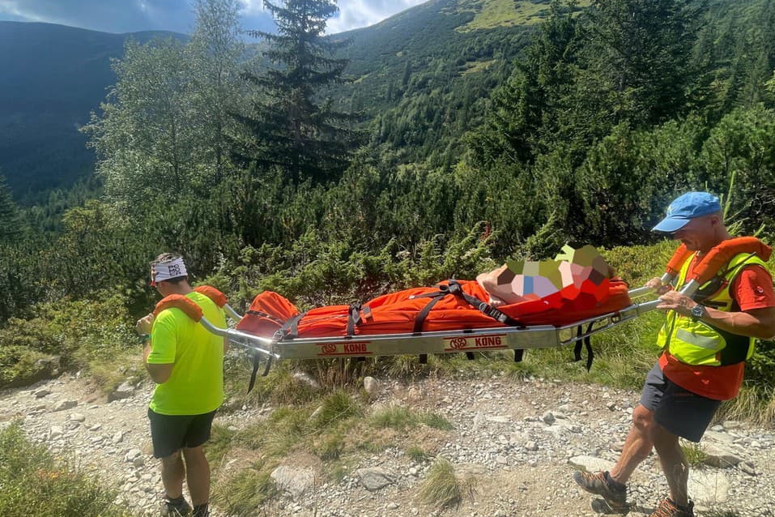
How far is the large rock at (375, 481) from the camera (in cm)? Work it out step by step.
Edges: (357, 479), (394, 479)
Physical size ≈ 32.6 cm
Size in the image = 394 - 357 = 37 px
Focal length ≈ 450 px
Depth = focal length × physical size / size in the image = 450 × 32.6 / 37 = 396.5 cm
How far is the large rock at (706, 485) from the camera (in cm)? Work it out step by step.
Edges: (688, 487), (730, 487)
Physical size ≈ 32.9 cm
Size in the image = 730 - 688 = 42 px
Depth = focal length × physical size / size in the image = 450 × 32.9 / 42 = 352.5 cm
